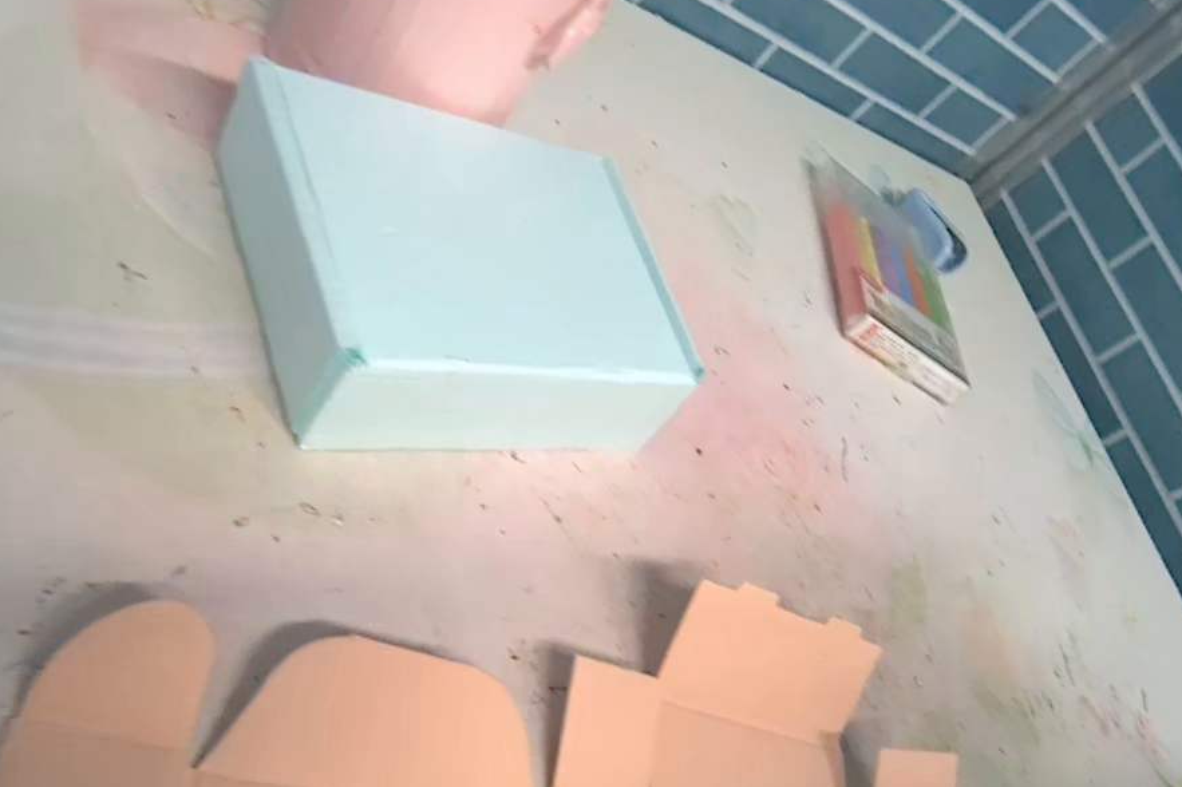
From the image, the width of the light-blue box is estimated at 15.5 centimeters.
